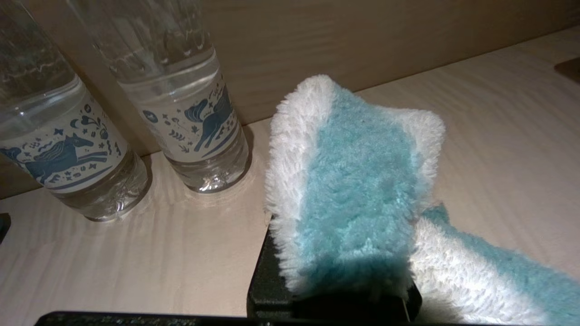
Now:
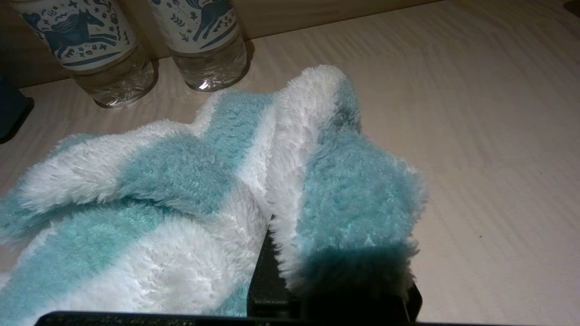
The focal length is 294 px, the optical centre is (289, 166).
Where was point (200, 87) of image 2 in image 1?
[201, 188]
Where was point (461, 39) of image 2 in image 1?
[465, 110]
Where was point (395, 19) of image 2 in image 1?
[394, 91]
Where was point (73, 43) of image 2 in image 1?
[58, 169]
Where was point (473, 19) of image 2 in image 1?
[471, 87]
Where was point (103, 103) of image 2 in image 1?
[94, 218]
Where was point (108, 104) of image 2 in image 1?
[100, 218]
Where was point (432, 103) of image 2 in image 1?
[456, 190]
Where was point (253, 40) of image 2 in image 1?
[250, 125]
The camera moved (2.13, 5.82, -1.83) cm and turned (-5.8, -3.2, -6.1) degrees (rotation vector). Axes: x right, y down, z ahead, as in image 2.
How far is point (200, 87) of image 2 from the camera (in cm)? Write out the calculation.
Same point in image 1: (201, 188)
Lens distortion: small
Corrected for the turn = (201, 188) rotated by (5.8, 3.2, 6.1) degrees = (218, 150)
Disparity in y = 150 - 87 = 63 px
Pixels from centre = 150 - 166 = -16 px
Depth = (focal length * move down - pixels from centre * move ahead) / disparity = (294 * 5.82 - (-16) * (-1.83)) / 63 = (1711.08 - 29.28) / 63 = 1681.8 / 63 = 26.7 cm
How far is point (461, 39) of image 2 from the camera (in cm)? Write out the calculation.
Same point in image 1: (465, 110)
Lens distortion: small
Corrected for the turn = (465, 110) rotated by (5.8, 3.2, 6.1) degrees = (499, 97)
Disparity in y = 97 - 39 = 58 px
Pixels from centre = 97 - 166 = -69 px
Depth = (focal length * move down - pixels from centre * move ahead) / disparity = (294 * 5.82 - (-69) * (-1.83)) / 58 = (1711.08 - 126.27) / 58 = 1584.81 / 58 = 27.3 cm
